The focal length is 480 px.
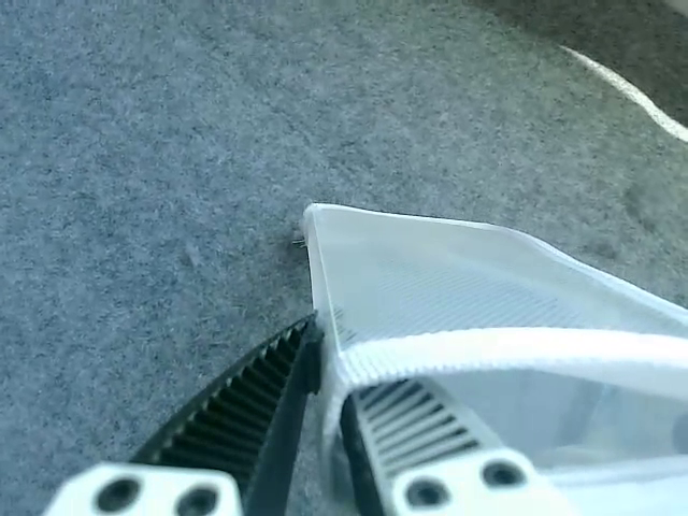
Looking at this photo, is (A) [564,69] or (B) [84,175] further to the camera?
(A) [564,69]

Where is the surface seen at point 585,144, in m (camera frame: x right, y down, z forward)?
(0.169, -0.078, 0.342)

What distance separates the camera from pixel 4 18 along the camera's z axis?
352 mm

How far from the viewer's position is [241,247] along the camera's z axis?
0.300 m

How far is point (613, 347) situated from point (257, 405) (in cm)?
7.9

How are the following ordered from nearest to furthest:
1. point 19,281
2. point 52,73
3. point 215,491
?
point 215,491 → point 19,281 → point 52,73

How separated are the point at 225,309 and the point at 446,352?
0.205 metres

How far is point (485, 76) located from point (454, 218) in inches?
4.72

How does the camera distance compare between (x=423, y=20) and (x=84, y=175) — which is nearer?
(x=84, y=175)

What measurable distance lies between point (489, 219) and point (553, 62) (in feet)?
0.479

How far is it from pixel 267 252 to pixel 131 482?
22.7cm

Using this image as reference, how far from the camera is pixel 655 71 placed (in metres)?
0.371

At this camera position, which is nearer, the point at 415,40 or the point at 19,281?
the point at 19,281

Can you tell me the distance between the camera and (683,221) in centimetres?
32.4

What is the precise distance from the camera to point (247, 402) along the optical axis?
101mm

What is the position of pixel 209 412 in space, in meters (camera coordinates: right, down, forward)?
(-0.027, 0.031, 0.097)

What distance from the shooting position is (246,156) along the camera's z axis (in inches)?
12.72

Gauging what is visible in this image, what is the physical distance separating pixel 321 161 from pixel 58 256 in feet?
0.562

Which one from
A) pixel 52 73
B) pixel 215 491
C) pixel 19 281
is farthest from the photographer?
pixel 52 73

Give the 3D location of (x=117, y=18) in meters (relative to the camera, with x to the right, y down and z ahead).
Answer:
(-0.166, -0.174, 0.358)

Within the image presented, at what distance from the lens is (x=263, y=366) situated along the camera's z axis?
11.5 centimetres

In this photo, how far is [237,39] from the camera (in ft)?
1.173

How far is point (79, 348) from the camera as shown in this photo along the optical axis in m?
0.272
